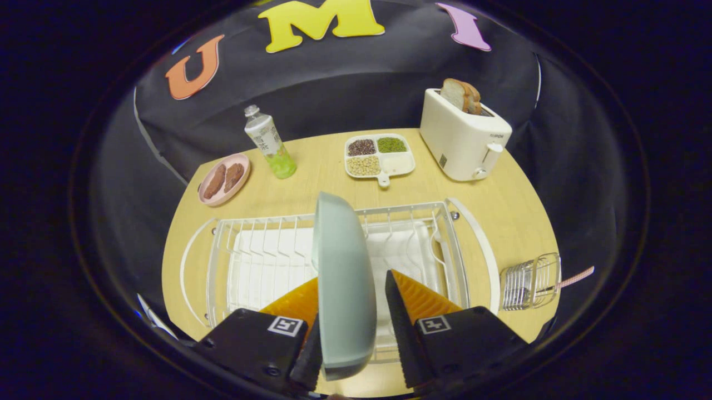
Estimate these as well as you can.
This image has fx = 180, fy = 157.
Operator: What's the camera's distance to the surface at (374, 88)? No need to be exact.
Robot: 440 mm
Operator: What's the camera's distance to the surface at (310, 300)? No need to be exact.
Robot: 95 mm
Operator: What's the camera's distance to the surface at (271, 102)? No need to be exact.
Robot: 430 mm
